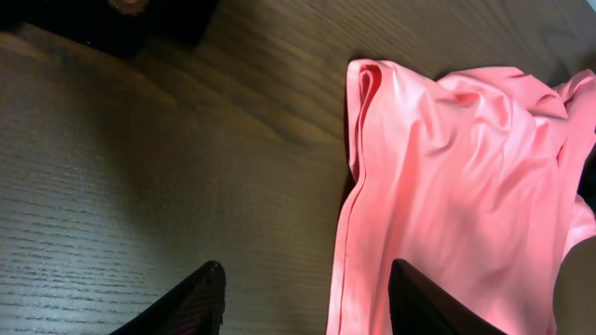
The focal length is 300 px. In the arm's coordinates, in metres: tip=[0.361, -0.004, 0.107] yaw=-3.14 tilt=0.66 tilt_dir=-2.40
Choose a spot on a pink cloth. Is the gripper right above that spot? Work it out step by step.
Pink cloth: at (472, 142)
Spot straight below the gripper: (207, 214)
Gap right in the image ≈ 0.253 m
Gap up in the image ≈ 0.055 m
Image right, in the arm's axes = (cos(yaw), sin(yaw)) = (cos(-3.14), sin(-3.14)) = (-1.000, -0.002)
Image up, in the arm's axes = (-sin(yaw), cos(yaw)) = (0.002, -1.000)
Move = gap right · image right + gap up · image up = 0.253 · (-1.000, -0.002) + 0.055 · (0.002, -1.000) = (-0.253, -0.056) m
Goal = tip + move = (0.361, -0.004) + (-0.253, -0.056) = (0.108, -0.060) m
Length of the move = √((-0.253)² + (-0.056)²) = 0.259 m
Lined up (within 0.02 m)? 0.259 ≥ 0.02, so no
